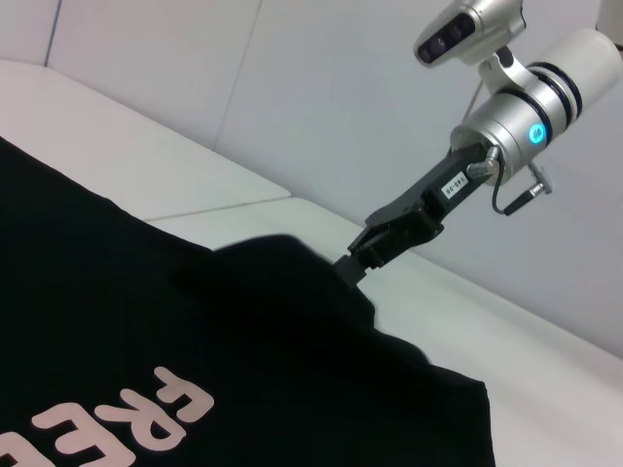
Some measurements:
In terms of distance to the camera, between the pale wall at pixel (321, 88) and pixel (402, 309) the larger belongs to the pale wall at pixel (321, 88).
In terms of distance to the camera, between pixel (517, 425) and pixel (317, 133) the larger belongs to pixel (317, 133).
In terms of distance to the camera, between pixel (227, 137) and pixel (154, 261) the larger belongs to pixel (227, 137).
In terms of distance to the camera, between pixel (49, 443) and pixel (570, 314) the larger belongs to pixel (570, 314).
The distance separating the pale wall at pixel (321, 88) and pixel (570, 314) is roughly 49.1 cm.
